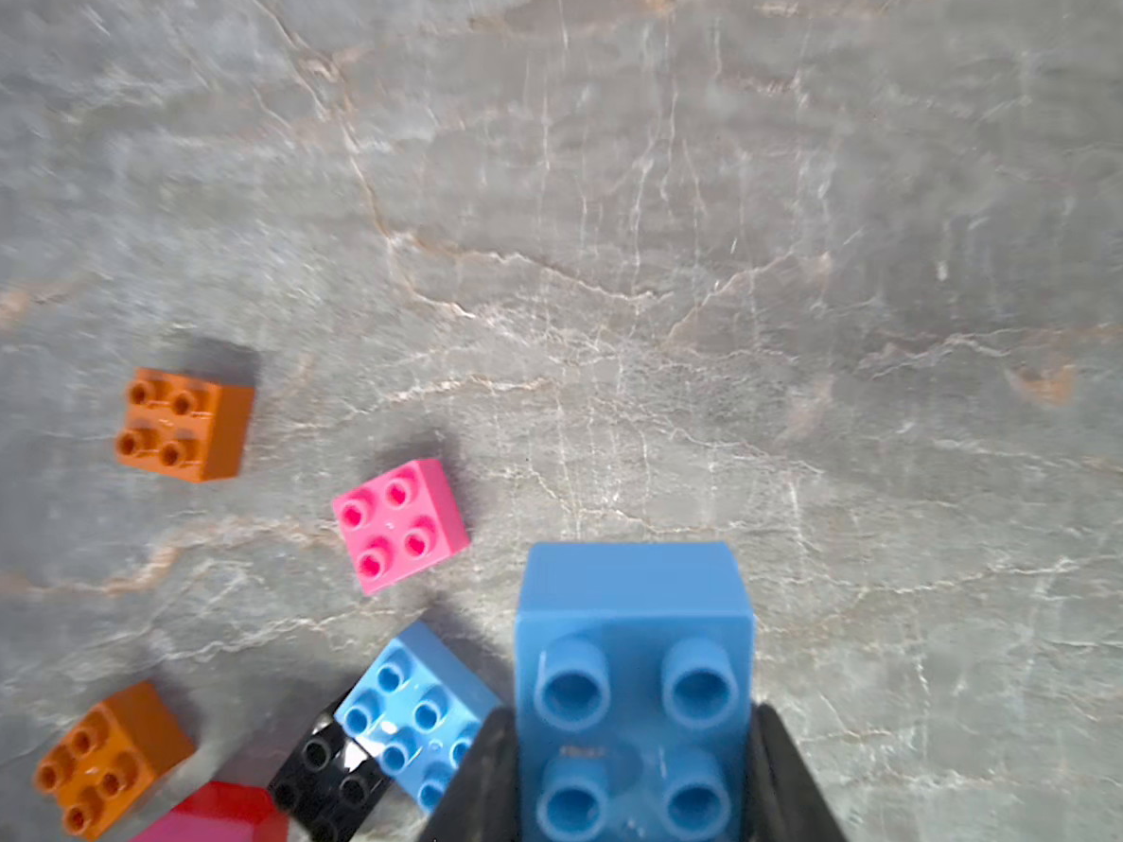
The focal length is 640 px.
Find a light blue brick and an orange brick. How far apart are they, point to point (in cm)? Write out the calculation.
Light blue brick: at (632, 619), depth ≈ 8.2 cm
Orange brick: at (128, 745), depth ≈ 21.2 cm
Difference in the image plane ≈ 18.6 cm
Depth difference = 21.2 - 8.2 = 13.0 cm
Straight-line distance = √(difference in the image plane² + depth difference²) = √(18.6² + 13.0²) = 22.7 cm
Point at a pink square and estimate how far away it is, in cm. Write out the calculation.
Position in the image: (399, 516)
Opposite edges: (378, 478), (423, 570)
Size in pixels = √((423 - 378)² + (570 - 478)²) = 102 px
Actual size ≈ 3.1 cm
Distance from the camera = focal length × actual size / size in pixels = 640 × 3.1 / 102 = 19.5 cm
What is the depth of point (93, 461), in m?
0.239
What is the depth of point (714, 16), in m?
0.225
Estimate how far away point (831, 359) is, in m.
0.215
